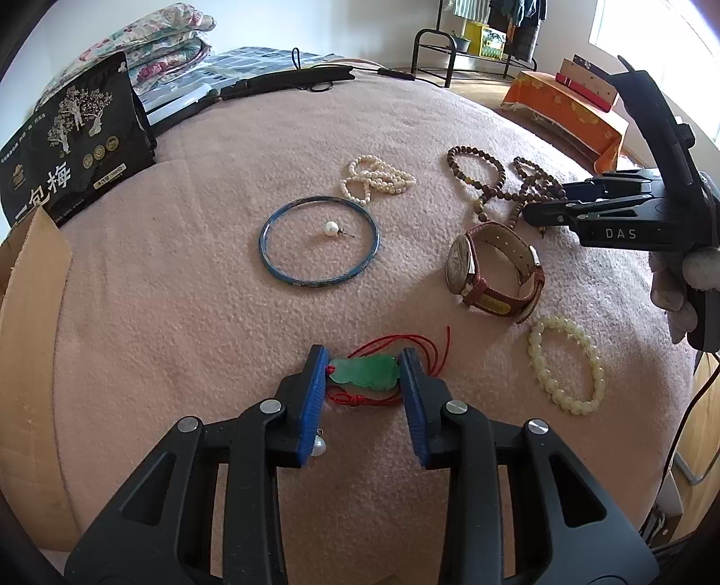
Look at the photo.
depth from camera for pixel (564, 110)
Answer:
94.7 centimeters
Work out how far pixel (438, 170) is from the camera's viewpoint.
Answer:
20.8 centimeters
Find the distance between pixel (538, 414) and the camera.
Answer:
10.7 centimeters
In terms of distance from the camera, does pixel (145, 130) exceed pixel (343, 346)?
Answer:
yes
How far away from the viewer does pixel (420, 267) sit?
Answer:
15.3 centimeters
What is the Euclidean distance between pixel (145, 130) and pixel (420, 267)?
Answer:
32.4 centimeters
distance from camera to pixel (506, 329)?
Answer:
13.3 centimeters
